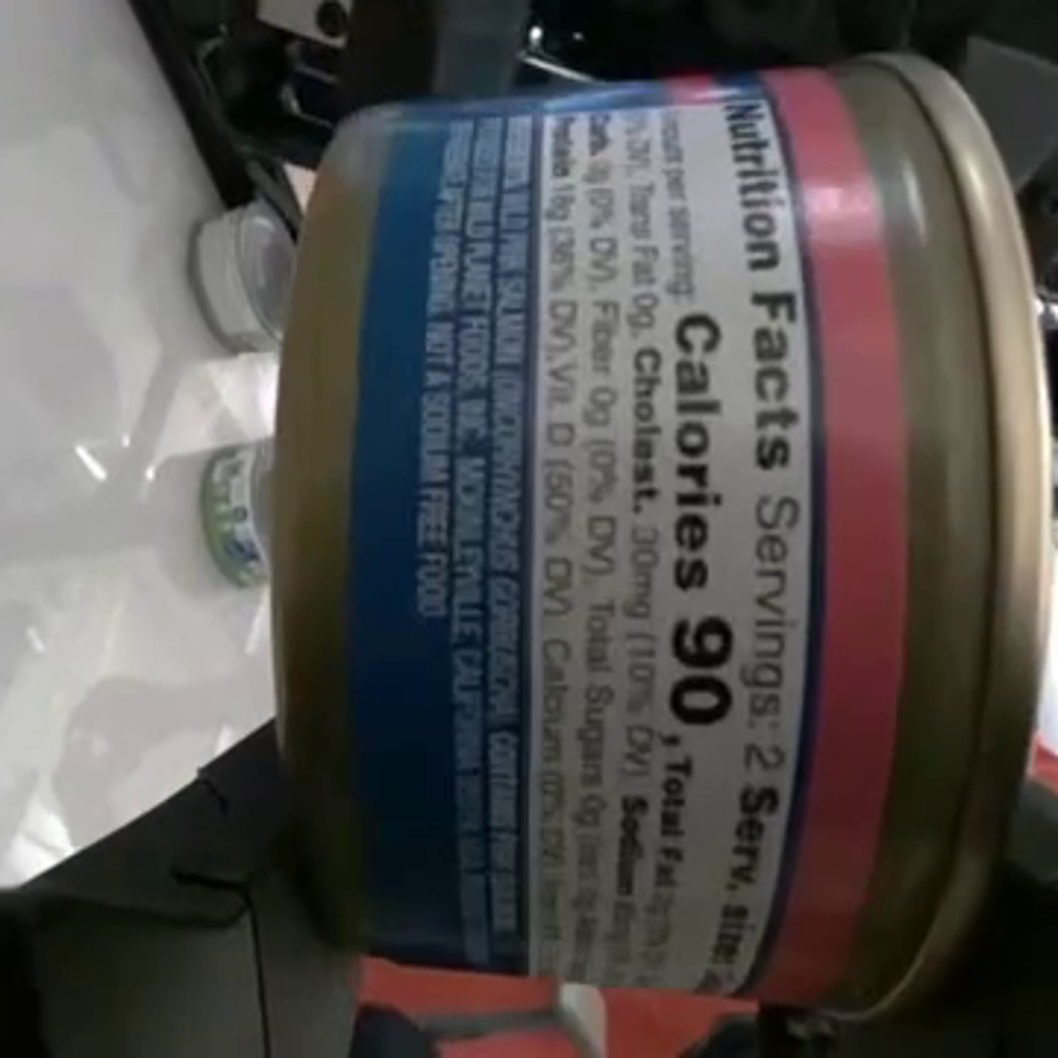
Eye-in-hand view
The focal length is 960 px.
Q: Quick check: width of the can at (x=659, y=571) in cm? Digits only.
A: 4.6
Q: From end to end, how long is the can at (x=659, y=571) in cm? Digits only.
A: 6.7
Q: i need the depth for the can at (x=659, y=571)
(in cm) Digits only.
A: 5.7
